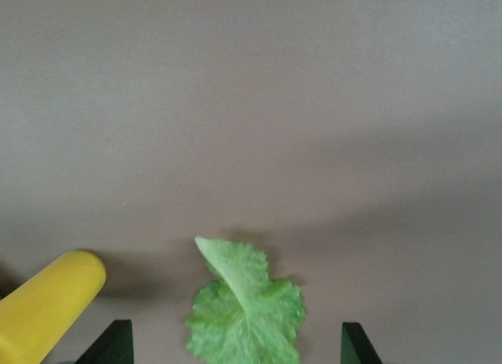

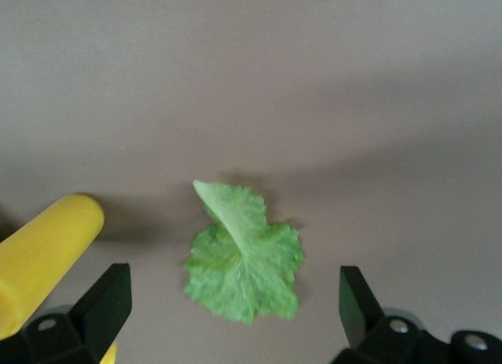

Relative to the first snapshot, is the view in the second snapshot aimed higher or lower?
lower
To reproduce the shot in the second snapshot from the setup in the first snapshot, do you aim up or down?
down
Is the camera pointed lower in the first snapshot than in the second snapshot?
no
